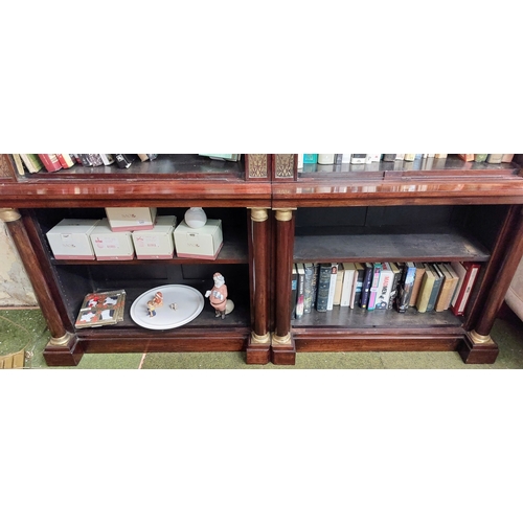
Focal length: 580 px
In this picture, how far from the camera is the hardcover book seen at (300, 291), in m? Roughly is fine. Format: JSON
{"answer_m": 2.5}
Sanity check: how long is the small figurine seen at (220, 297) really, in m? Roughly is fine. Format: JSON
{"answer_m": 0.2}
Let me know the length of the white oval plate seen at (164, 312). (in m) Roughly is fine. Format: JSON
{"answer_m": 0.3}
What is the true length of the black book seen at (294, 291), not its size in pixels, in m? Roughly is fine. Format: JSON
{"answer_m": 0.2}
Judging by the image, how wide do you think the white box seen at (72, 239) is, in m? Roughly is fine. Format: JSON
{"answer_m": 0.2}
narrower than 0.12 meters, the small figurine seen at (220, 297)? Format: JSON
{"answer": true}
